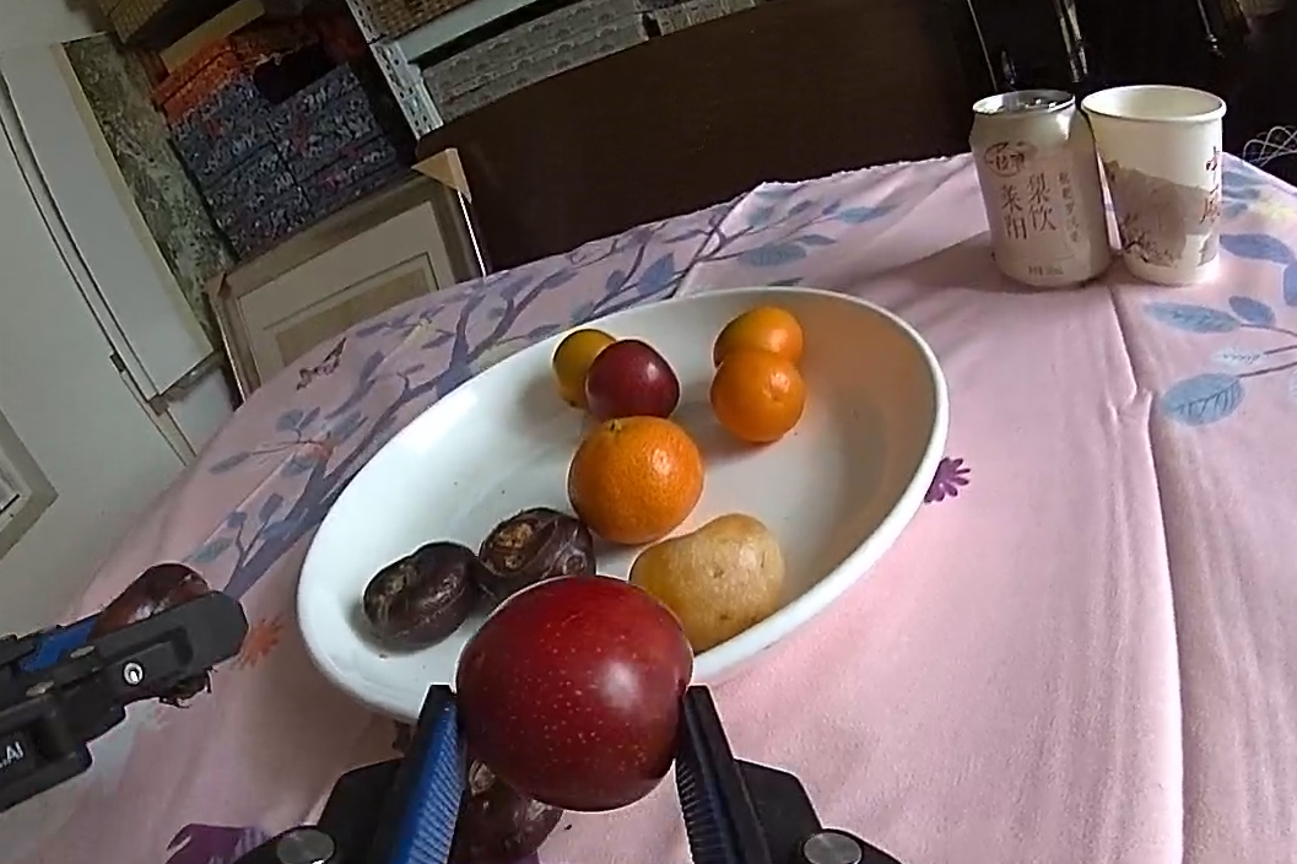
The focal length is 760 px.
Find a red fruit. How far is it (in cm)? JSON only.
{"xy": [577, 675], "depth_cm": 11.3}
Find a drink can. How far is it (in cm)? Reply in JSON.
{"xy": [1027, 138], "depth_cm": 26.2}
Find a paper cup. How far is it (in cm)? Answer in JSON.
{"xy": [1156, 138], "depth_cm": 21.4}
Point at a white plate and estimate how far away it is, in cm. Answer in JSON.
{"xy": [488, 453], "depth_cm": 36.8}
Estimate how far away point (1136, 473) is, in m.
0.196
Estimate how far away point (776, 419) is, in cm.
27.2
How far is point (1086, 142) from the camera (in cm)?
25.4
